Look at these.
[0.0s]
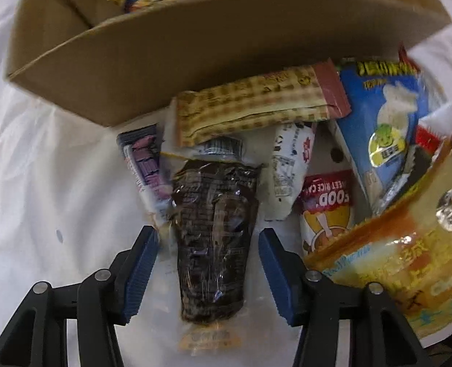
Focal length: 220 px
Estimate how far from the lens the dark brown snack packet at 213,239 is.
Roughly 11.4 cm from the viewpoint.
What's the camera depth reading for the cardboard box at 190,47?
Close to 8.0 cm.
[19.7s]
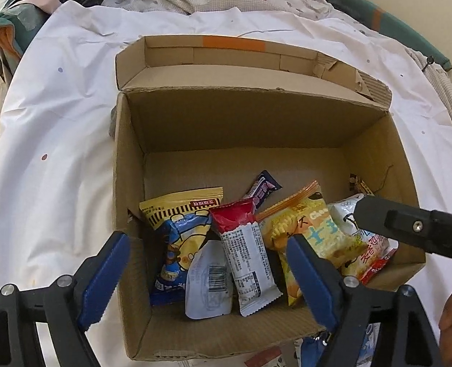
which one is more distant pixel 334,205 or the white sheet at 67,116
Probably the white sheet at 67,116.
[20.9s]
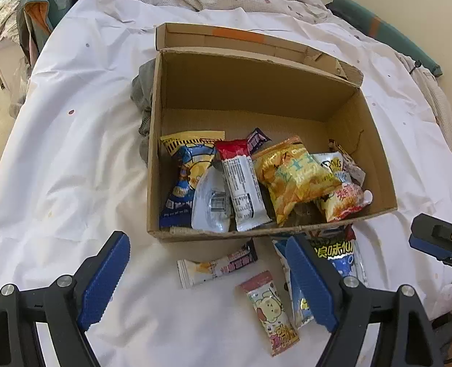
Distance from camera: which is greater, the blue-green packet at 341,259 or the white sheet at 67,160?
the white sheet
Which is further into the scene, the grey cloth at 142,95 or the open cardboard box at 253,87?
That would be the grey cloth.
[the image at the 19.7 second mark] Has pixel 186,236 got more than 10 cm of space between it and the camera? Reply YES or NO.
YES.
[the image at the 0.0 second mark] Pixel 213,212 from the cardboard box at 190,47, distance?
That's roughly 8.1 cm.
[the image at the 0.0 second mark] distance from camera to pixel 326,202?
The camera is 11.1 cm from pixel 326,202.
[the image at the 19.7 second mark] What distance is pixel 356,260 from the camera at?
It's 18.1 cm away.
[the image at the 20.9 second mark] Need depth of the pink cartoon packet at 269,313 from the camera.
The depth is 20.2 cm.
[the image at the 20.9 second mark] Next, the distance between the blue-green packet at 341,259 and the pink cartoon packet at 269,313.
It's about 9.4 cm.
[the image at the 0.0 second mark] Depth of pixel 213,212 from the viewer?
11.7 cm, roughly.
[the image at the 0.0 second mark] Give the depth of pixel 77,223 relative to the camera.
Close to 12.3 cm.
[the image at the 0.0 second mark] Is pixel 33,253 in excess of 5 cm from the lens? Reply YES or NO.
YES.
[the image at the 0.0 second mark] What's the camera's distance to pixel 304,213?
Approximately 11.4 cm.
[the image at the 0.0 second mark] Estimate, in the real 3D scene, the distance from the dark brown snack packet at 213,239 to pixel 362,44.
The distance is about 15.1 cm.
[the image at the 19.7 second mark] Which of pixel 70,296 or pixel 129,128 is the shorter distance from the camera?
Should be pixel 70,296.
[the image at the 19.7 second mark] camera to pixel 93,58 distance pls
32.5 cm from the camera.
